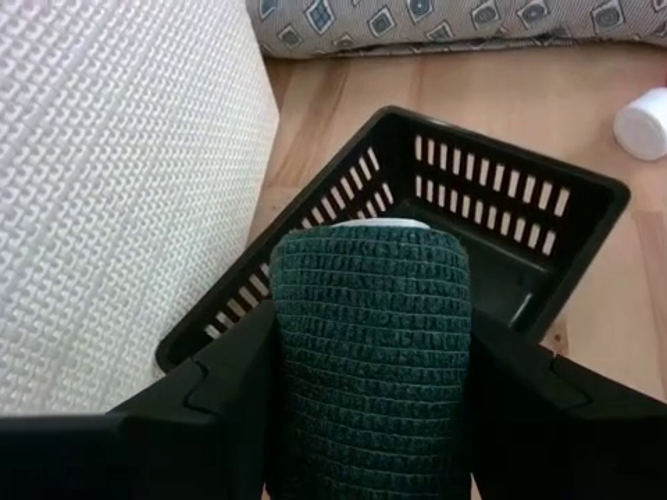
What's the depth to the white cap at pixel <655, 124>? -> 0.211 m
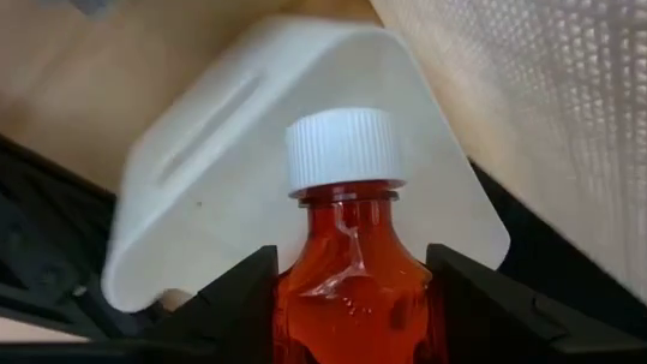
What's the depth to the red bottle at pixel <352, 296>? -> 0.079 m
